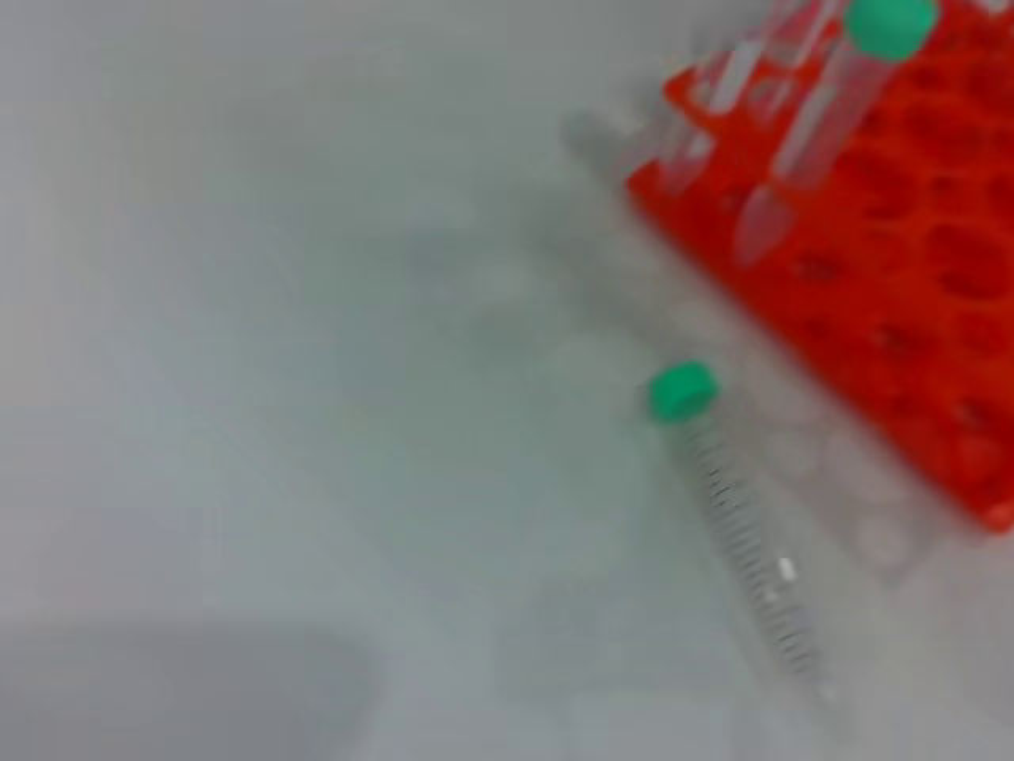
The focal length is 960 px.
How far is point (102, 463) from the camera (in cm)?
26.7
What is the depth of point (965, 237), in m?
0.293
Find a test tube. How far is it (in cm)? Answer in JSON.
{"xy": [884, 32], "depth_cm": 23.4}
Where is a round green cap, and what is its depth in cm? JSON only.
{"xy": [682, 392], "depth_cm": 29.2}
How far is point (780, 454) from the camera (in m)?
0.303
